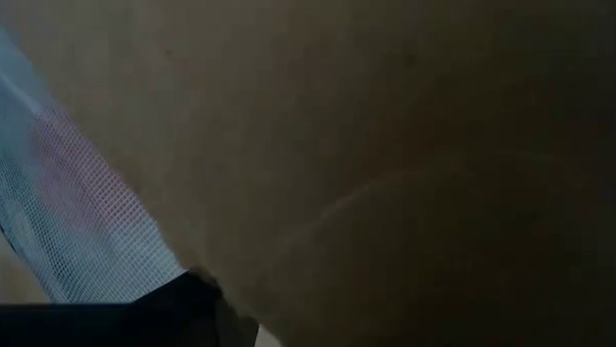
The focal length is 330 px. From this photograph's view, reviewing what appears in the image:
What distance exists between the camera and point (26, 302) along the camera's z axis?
0.274 metres

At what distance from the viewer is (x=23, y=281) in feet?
0.910

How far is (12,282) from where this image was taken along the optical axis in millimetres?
284

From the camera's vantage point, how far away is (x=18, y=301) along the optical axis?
0.279 meters

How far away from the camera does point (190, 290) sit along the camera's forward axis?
61mm

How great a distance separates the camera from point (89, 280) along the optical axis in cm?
22.0

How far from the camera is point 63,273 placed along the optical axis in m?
0.231

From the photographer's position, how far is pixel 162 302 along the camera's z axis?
0.185 feet

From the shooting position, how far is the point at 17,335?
1.40 inches
